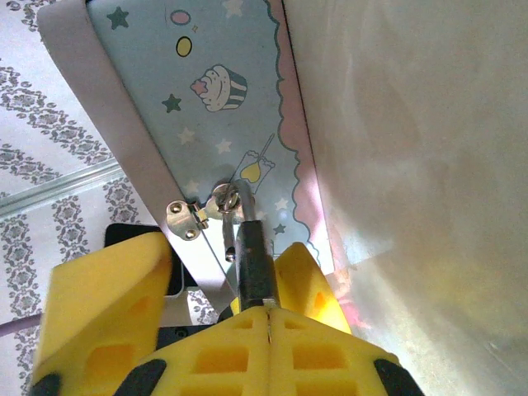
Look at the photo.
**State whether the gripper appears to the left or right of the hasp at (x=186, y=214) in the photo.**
right

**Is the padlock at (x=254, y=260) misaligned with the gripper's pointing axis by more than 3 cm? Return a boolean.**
false

